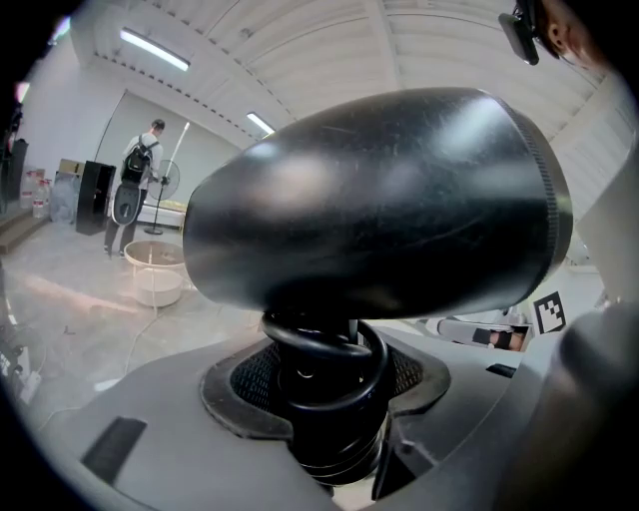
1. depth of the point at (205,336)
It's 35.8 in away.
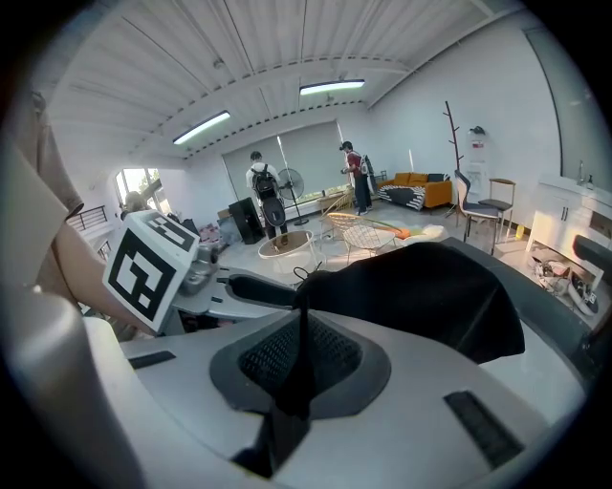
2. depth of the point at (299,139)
It's 138.6 in away.
